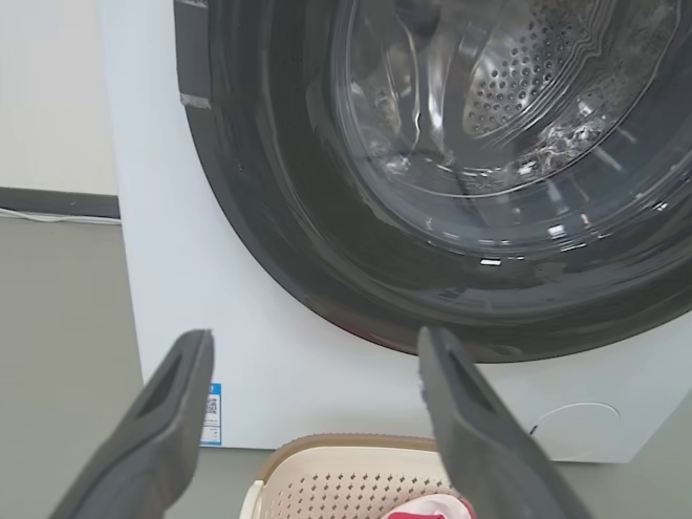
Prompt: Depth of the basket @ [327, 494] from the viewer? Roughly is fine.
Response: Roughly 48 centimeters.

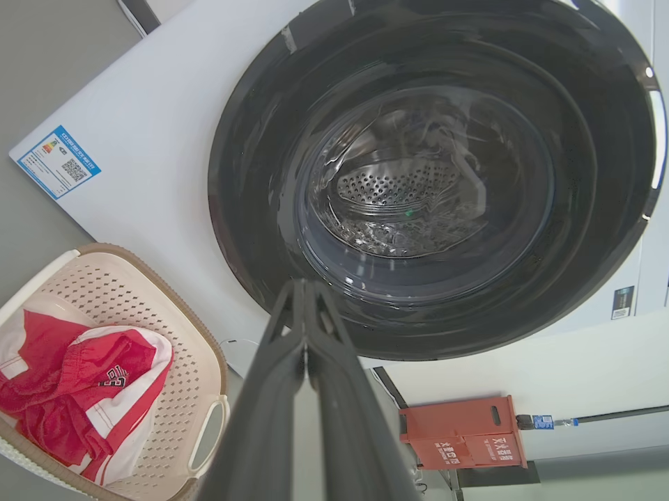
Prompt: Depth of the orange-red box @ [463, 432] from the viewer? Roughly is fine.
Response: Roughly 134 centimeters.

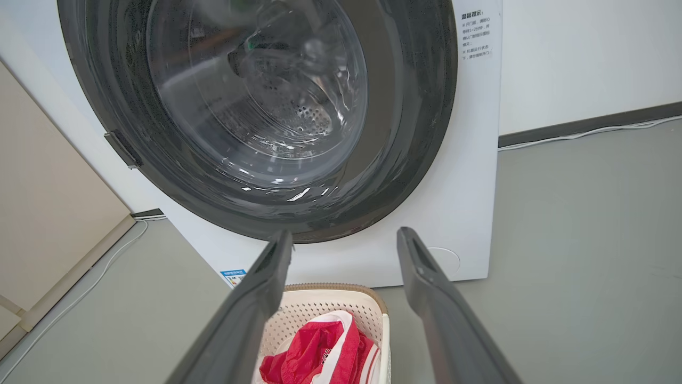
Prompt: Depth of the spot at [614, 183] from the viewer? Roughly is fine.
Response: Roughly 59 centimeters.

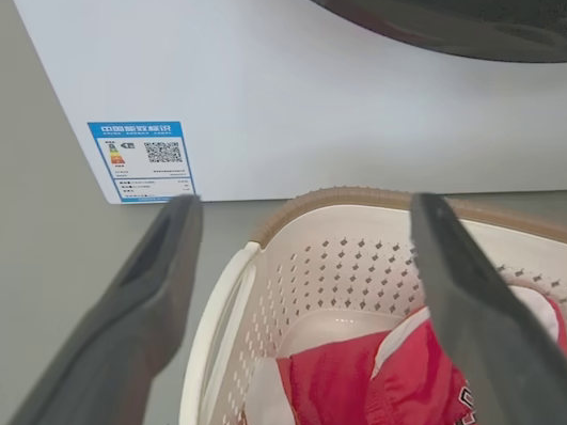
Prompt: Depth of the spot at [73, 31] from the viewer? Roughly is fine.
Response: Roughly 30 centimeters.

